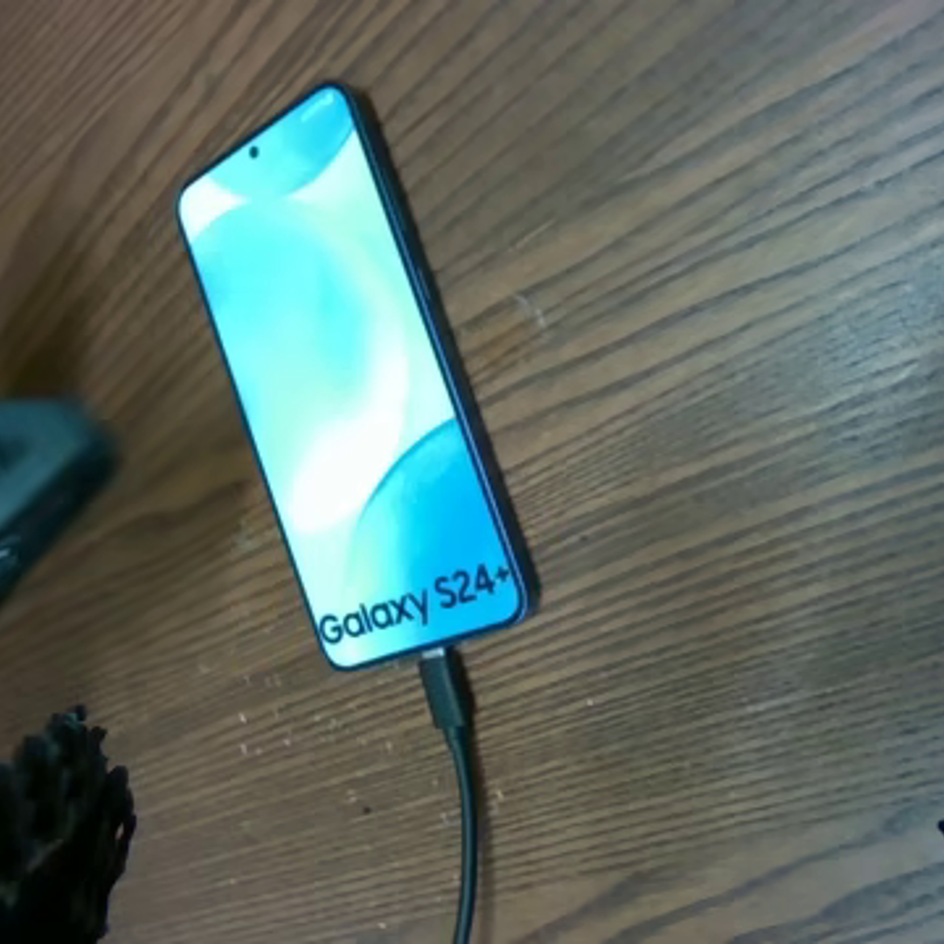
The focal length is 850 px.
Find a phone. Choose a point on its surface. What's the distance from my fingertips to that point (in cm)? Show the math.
Where the fingertips would meet: at (557, 781), depth ≈ 9.5 cm
Phone: at (399, 533), depth ≈ 24.0 cm
Forward = object depth - fingertip depth = 24.0 - 9.5 = 14.5 cm
Right of the fingertips ≈ -4.5 cm
Down from the fingertips ≈ -1.7 cm
Distance = √(forward² + right² + down²) = √(14.5² + (-4.5)² + (-1.7)²) = 15.3 cm
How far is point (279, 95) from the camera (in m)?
0.253
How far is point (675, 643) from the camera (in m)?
0.216
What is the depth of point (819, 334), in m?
0.194
